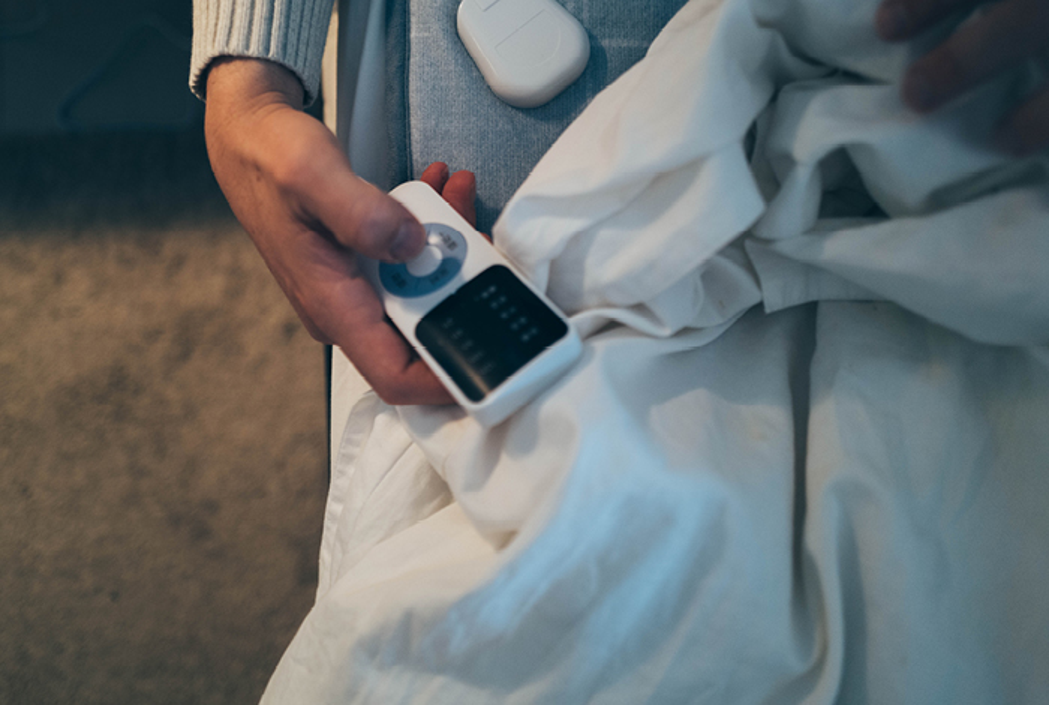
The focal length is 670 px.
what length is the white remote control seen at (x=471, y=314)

11.6 centimeters

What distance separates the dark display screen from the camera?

30.6 centimeters

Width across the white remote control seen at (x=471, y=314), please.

5.9 centimeters

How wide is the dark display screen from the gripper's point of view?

4.7 centimeters

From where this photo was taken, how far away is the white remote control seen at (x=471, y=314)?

31.3 centimeters

